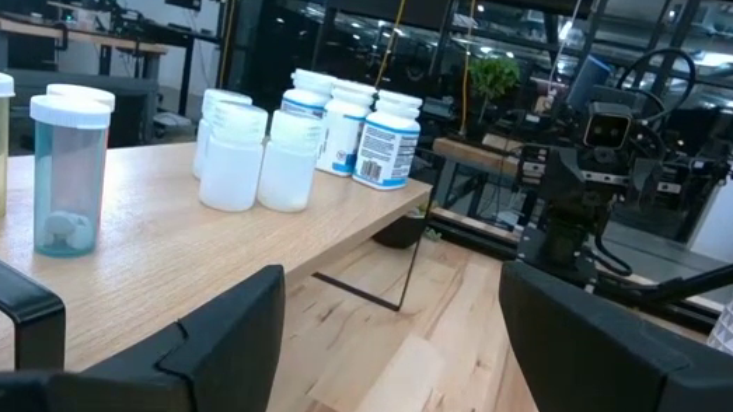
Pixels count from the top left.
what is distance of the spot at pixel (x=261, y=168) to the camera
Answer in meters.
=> It's about 0.285 m away.
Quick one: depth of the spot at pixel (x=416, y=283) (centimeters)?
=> 59.3 cm or so.
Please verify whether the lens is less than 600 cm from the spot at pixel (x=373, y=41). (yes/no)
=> Yes.
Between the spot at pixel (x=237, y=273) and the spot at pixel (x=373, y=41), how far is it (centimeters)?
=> approx 426.2 cm
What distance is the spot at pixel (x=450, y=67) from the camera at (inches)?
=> 162.2 in.
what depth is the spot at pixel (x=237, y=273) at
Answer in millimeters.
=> 202 mm.
